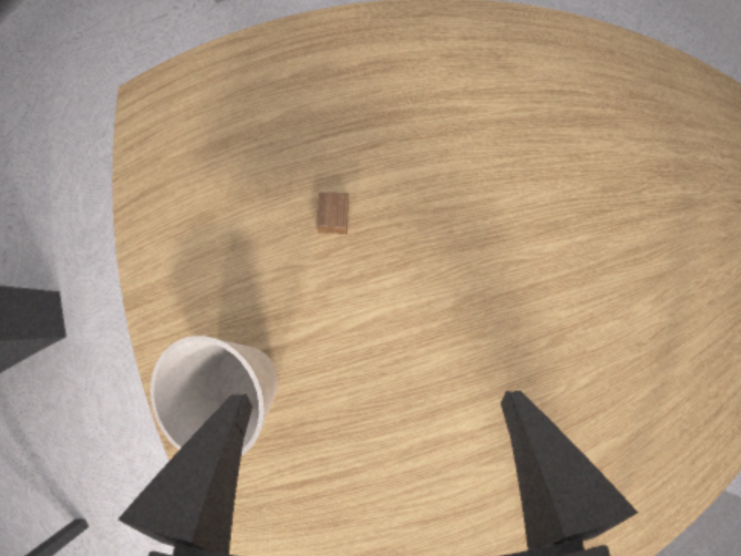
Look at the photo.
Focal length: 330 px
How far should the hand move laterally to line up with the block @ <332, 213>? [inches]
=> Roughly 1.3 in left for the block @ <332, 213>.
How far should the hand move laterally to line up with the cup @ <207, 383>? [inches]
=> Roughly 5.5 in left for the cup @ <207, 383>.
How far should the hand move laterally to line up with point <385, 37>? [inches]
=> Roughly 0.5 in right for point <385, 37>.
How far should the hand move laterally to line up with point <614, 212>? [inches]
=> Roughly 10.6 in right for point <614, 212>.
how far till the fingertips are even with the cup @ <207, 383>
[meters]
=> That'd be 0.080 m.
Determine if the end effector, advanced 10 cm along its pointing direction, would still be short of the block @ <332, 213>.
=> yes
